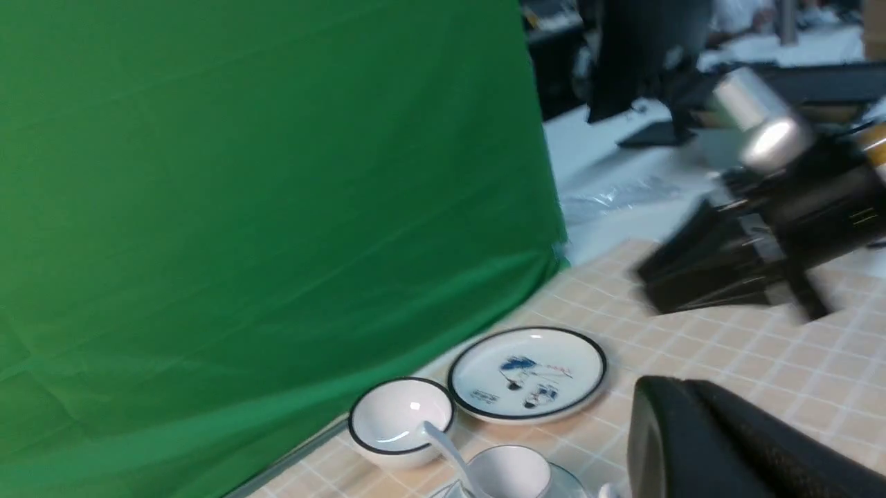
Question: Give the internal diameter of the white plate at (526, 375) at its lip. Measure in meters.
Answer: 0.171

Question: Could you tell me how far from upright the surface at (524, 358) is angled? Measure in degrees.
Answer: 88

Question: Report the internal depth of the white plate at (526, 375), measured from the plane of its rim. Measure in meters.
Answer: 0.015

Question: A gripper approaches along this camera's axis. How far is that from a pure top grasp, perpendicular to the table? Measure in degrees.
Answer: 68

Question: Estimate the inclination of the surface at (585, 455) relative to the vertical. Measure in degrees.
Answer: 90

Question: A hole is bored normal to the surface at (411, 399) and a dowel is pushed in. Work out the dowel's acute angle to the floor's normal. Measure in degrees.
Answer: 43

